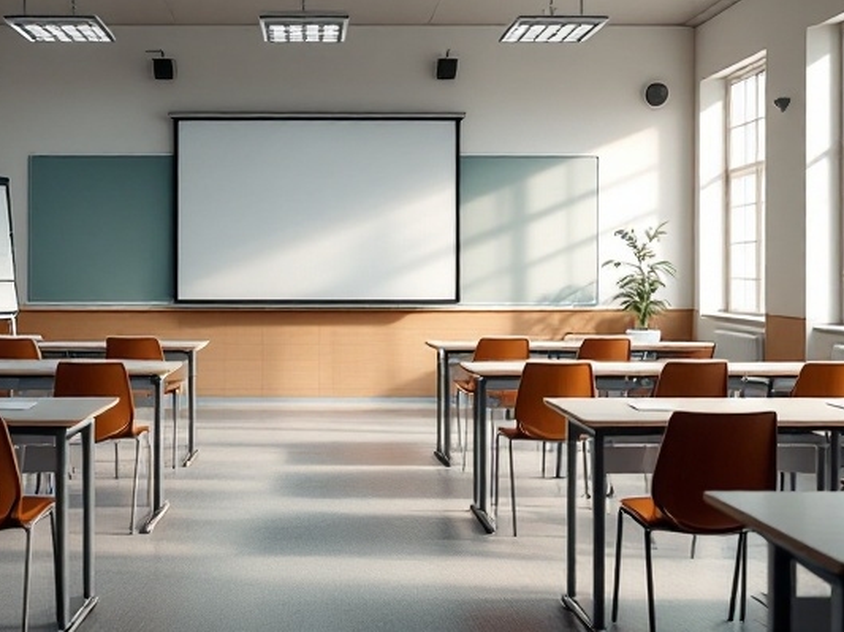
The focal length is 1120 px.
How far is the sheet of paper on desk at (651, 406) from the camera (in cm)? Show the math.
Endpoints: (627, 405), (673, 406)
Real span ≈ 17.4 cm
Span in the image = √((673 − 627)² + (406 − 405)²) = 46 px
Distance from the camera = focal length × real span ÷ span in the image = 1120 × 17.4 ÷ 46 = 423.7 cm
